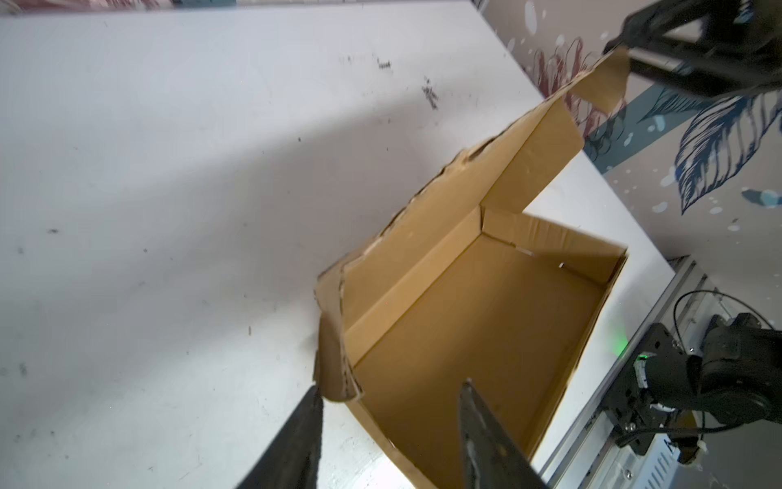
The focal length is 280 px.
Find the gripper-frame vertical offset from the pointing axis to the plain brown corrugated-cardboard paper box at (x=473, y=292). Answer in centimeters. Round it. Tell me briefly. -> It's 10 cm down.
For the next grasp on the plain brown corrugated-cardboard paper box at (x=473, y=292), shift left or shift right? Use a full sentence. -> To bring the tool in line with the plain brown corrugated-cardboard paper box at (x=473, y=292), nudge it right.
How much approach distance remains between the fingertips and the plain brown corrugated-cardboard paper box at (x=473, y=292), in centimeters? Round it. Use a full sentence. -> For the fingertips to be even with the plain brown corrugated-cardboard paper box at (x=473, y=292), the arm must advance 19 cm.
